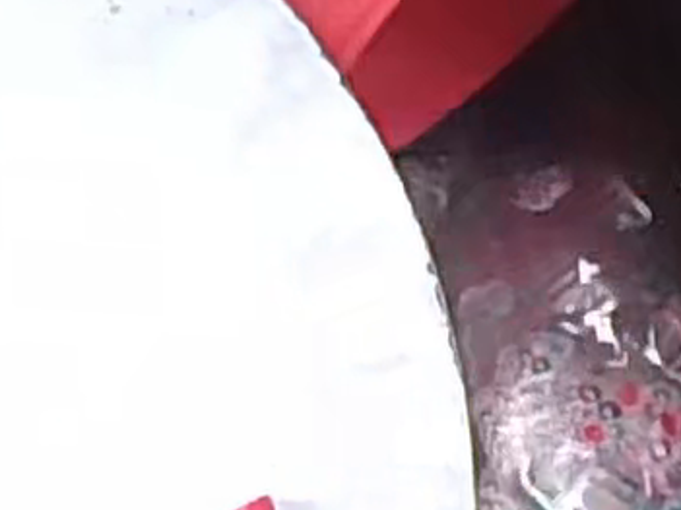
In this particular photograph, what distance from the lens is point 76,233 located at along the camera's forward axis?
329 millimetres

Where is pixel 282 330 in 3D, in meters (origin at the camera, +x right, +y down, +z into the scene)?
(-0.013, 0.017, 0.309)

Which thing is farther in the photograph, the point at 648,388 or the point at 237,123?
the point at 648,388

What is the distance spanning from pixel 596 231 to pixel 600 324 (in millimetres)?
51

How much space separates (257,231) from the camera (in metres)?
0.323

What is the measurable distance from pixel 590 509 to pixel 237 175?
277mm

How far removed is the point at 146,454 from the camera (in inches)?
11.69

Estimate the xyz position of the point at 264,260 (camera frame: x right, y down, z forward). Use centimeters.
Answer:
(-1.7, 0.1, 31.9)

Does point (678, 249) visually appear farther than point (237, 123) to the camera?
Yes

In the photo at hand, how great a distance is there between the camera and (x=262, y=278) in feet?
1.038

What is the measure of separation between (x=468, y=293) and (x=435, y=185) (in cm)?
5.7

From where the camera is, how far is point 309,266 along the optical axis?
31.7cm

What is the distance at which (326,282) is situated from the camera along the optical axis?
0.314 m

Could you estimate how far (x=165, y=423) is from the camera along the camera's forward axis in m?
0.300

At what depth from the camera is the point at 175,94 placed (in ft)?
1.132

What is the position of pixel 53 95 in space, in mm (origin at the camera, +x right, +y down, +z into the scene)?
(-71, -40, 352)

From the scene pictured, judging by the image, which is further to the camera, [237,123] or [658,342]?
[658,342]

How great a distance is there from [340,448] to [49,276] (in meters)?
0.081

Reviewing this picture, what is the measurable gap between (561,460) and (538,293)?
0.086 meters

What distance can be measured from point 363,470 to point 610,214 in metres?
0.361

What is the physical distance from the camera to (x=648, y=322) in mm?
598
